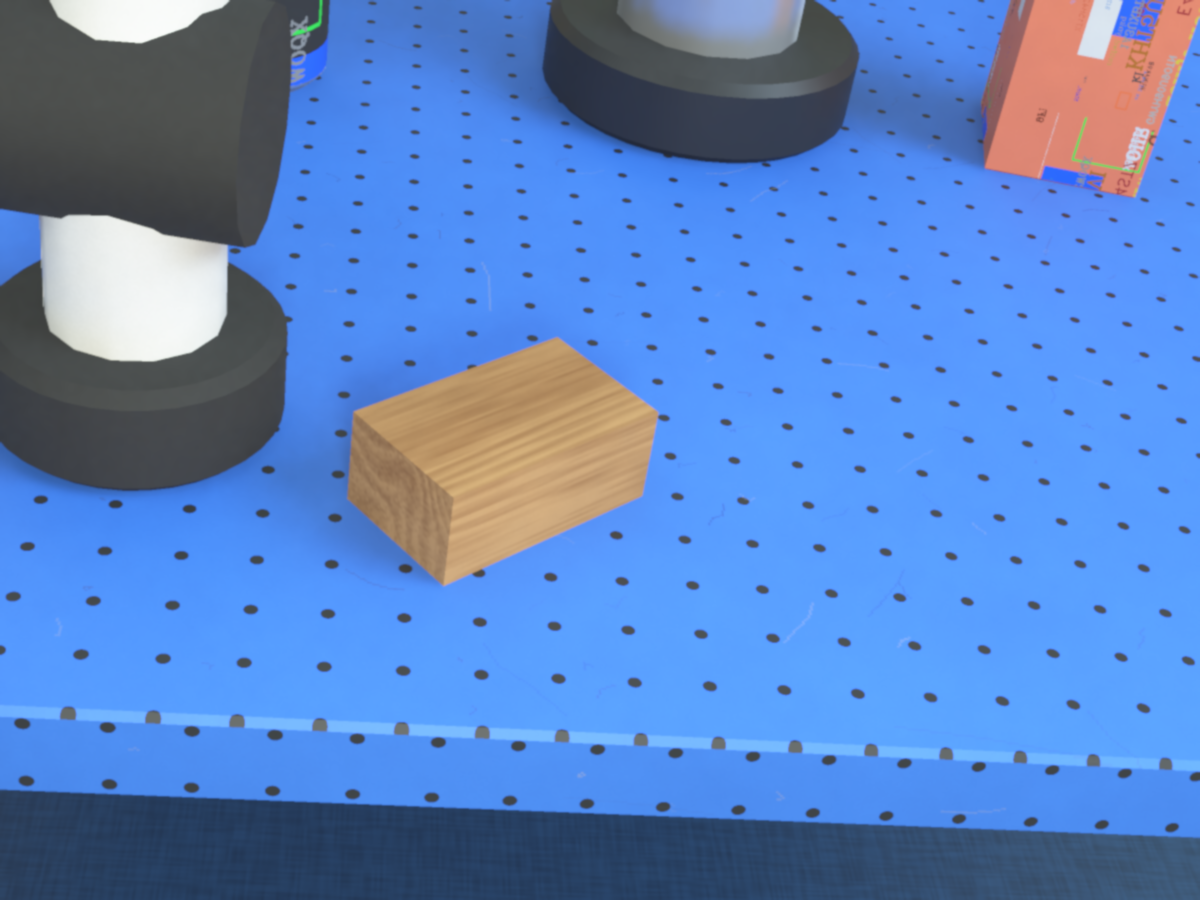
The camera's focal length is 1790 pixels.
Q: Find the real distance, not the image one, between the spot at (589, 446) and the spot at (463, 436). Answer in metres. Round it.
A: 0.04 m.
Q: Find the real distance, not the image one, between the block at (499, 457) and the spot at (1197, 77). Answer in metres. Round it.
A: 0.53 m.
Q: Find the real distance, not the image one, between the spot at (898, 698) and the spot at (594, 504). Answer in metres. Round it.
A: 0.11 m.
